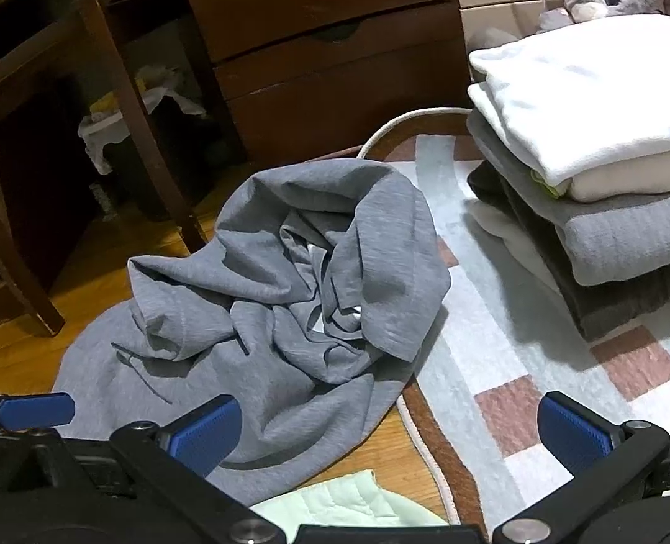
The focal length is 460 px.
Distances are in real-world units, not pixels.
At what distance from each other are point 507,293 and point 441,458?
0.19 m

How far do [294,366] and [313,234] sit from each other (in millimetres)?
149

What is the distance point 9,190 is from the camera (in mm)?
751

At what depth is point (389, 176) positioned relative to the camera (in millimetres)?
435

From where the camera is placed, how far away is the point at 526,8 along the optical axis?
738mm

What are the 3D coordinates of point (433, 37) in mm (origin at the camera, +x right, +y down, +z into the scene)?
(133, -340, 590)

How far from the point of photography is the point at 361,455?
1.259 feet

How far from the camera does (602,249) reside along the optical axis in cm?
29.9

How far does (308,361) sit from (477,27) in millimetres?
721

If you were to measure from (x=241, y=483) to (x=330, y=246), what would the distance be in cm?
26.2

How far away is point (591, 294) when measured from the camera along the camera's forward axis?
34.1 cm

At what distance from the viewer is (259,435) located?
1.234 ft

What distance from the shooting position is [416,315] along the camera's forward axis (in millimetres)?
399

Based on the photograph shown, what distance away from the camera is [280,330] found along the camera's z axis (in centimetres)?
44.2

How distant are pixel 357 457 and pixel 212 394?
0.475ft

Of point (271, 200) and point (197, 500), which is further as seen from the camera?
point (271, 200)

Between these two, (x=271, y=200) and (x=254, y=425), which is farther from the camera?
(x=271, y=200)

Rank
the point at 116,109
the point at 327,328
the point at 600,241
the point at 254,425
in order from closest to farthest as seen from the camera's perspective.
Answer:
the point at 600,241
the point at 254,425
the point at 327,328
the point at 116,109

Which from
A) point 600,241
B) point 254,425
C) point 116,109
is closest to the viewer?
point 600,241

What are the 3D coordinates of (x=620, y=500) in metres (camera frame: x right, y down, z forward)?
(0.047, 0.038, 0.059)

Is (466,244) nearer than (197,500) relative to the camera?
No

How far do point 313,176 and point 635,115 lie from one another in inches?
11.79

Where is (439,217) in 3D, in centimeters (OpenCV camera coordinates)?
(13.5, -7.2, 58.5)
